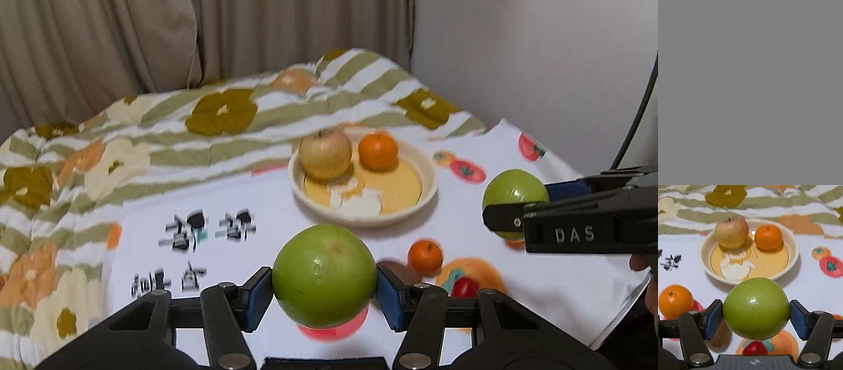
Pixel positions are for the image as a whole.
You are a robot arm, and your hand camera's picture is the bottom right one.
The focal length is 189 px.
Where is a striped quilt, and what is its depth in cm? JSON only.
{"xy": [726, 199], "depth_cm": 98.2}
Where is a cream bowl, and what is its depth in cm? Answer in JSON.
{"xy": [792, 257], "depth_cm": 36.0}
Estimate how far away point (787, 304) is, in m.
0.132
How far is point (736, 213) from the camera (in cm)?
89.6
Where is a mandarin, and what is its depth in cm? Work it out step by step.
Pixel: (768, 238)
Opposite edges: (754, 238), (782, 238)
Span in pixels = 782 − 754 = 28 px
Real span ≈ 5.9 cm
Depth = focal length × real span / span in pixels = 189 × 5.9 / 28 = 39.8 cm
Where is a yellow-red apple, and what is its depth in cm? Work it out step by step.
Pixel: (732, 231)
Opposite edges: (715, 239), (748, 230)
Span in pixels = √((748 − 715)² + (239 − 230)²) = 34 px
Real span ≈ 7.2 cm
Depth = focal length × real span / span in pixels = 189 × 7.2 / 34 = 40.0 cm
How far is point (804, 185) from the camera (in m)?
1.093
